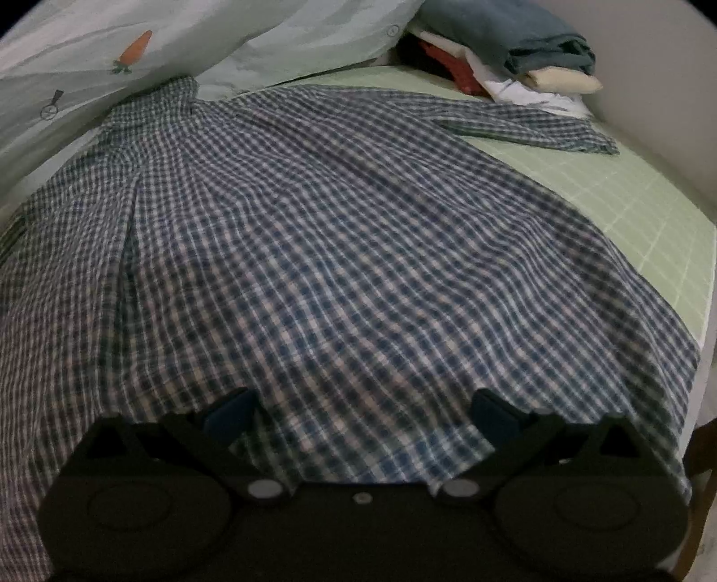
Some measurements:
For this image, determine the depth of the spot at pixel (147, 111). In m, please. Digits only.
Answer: 0.334
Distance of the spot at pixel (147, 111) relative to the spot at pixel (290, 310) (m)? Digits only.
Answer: 0.427
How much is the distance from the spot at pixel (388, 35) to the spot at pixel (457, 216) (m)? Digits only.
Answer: 0.516
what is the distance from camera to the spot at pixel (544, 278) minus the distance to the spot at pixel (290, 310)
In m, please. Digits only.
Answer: 0.025
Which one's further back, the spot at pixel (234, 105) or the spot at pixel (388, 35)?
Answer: spot at pixel (388, 35)
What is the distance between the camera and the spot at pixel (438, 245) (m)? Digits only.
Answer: 0.208
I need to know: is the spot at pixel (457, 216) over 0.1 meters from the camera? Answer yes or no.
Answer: yes
